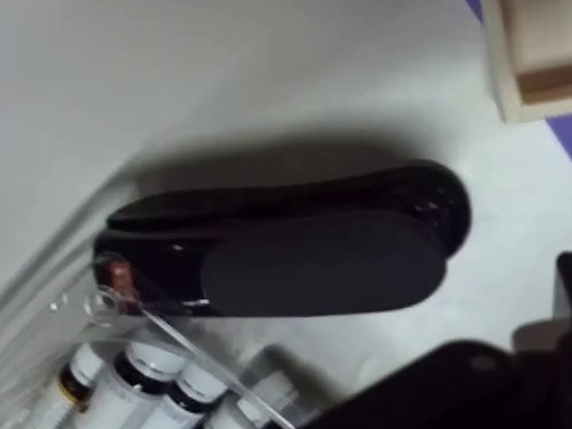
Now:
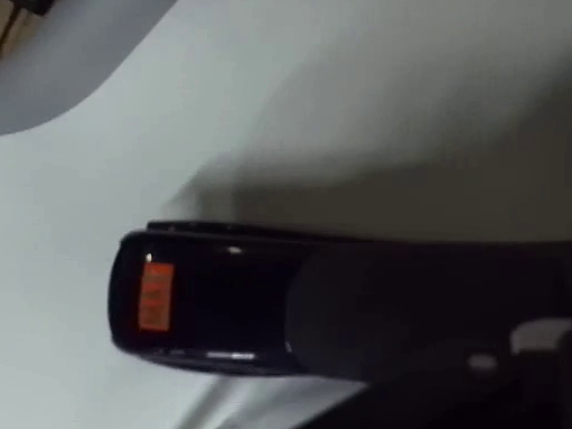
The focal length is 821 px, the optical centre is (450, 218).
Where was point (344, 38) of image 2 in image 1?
out of view
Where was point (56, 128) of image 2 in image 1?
out of view
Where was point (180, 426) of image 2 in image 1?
[53, 236]
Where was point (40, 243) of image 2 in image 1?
out of view
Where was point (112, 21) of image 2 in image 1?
out of view
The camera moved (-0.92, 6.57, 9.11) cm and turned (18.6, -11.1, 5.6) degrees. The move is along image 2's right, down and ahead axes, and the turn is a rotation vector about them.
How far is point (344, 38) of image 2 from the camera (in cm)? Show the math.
In image 1: out of view, so can't triangulate
Depth ≈ 22.5 cm
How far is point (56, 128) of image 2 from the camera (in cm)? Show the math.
In image 1: out of view, so can't triangulate
Depth ≈ 24.0 cm
